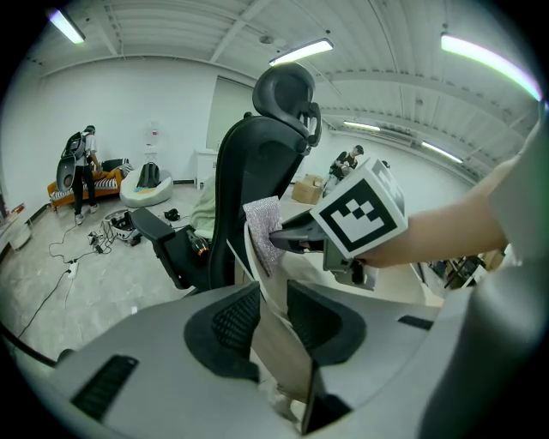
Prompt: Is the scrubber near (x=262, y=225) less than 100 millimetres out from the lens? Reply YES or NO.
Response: NO

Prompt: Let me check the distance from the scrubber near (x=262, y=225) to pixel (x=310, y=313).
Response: 163 millimetres

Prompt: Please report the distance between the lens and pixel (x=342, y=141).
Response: 4394 millimetres

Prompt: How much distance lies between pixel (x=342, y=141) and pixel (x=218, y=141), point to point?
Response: 4633 millimetres

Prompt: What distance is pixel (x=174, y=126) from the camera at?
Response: 1869 millimetres

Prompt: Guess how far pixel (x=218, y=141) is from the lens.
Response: 2661 millimetres

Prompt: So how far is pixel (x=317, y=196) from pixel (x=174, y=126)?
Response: 3568 millimetres

